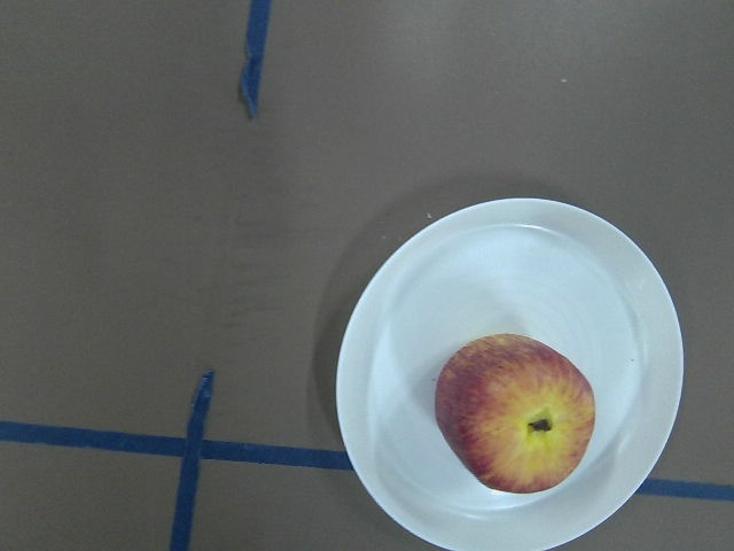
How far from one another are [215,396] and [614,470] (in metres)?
0.211

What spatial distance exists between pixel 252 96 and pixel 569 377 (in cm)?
19.5

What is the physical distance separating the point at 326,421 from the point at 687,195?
23.2cm

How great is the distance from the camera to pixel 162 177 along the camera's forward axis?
0.845 ft

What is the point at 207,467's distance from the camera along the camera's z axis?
269mm

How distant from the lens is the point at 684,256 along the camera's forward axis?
0.967 ft

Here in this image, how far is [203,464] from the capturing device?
26.9 cm

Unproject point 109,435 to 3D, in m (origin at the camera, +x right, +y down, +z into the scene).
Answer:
(-0.127, 0.078, 0.262)

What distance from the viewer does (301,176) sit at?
26.6 cm

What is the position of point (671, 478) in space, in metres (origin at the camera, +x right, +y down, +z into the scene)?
(0.172, 0.113, 0.299)

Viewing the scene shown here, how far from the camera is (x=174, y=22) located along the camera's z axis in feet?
0.830

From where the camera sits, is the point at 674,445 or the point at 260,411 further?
the point at 674,445

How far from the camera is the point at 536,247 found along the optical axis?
27.5 cm

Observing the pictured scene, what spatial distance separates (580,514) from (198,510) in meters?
0.196

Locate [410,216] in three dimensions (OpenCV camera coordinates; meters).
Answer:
(0.022, -0.032, 0.274)

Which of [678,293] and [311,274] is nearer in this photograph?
[311,274]

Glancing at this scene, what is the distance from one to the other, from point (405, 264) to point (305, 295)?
53mm

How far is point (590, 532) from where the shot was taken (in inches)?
11.47

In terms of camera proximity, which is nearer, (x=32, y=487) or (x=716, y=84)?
(x=32, y=487)

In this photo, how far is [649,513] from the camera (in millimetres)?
296

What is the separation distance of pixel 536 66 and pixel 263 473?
25.4 centimetres
